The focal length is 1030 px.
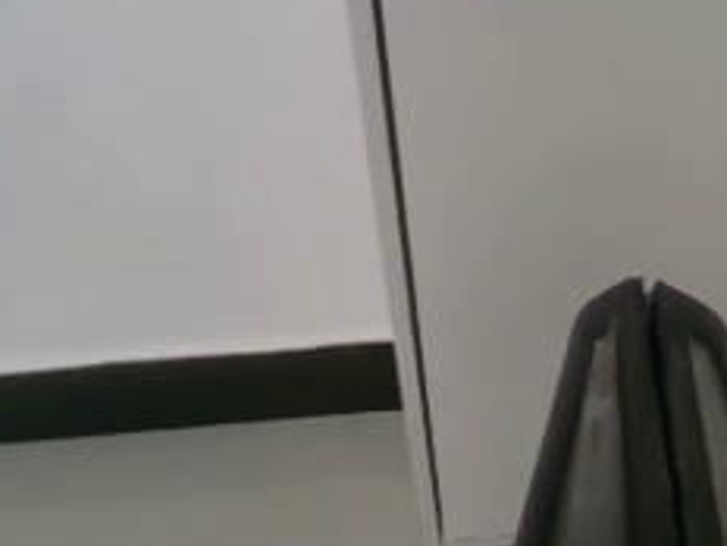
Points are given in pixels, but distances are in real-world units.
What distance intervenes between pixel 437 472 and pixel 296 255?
357mm

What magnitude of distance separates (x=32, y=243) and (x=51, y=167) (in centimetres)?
7.6

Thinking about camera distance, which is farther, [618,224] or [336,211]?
[336,211]

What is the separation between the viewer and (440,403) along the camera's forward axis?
55.9 centimetres

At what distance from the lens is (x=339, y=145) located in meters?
0.84

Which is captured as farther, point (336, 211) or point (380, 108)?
point (336, 211)

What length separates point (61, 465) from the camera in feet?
3.27

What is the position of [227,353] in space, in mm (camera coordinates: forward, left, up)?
(969, 120, -74)

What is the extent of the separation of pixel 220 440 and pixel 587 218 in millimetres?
578

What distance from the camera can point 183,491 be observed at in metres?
0.95

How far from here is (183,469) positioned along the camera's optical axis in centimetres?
97.5

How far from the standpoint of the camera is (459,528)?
624 mm

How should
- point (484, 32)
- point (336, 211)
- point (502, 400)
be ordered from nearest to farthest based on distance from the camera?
point (484, 32)
point (502, 400)
point (336, 211)

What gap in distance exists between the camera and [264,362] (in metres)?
0.96

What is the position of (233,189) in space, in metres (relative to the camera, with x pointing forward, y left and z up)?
(0.876, 0.101, 0.066)

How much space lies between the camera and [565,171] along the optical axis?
0.48 metres

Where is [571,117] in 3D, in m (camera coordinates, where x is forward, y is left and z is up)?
(0.461, -0.095, 0.070)

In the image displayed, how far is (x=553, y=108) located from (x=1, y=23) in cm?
49.3

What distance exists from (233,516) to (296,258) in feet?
0.77

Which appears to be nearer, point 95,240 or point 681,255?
point 681,255

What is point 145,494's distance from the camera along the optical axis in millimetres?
959

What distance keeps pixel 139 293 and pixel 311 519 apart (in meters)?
0.25

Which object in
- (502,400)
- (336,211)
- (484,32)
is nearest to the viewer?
(484,32)
